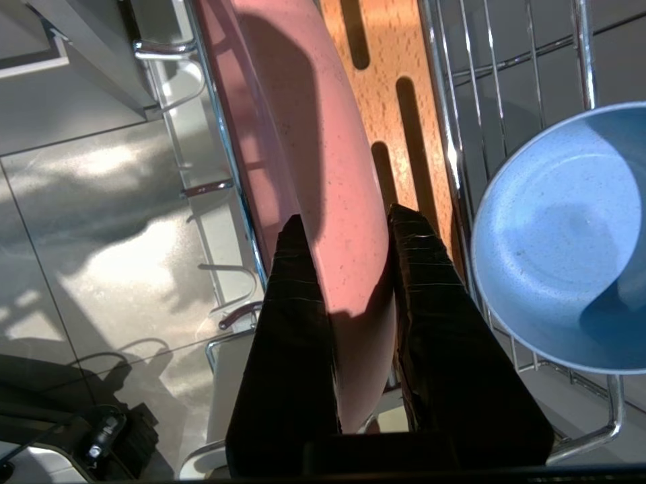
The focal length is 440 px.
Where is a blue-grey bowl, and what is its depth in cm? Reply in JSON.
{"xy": [591, 236], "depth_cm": 22.6}
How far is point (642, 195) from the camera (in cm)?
21.4
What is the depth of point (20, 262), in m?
0.714
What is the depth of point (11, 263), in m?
0.714
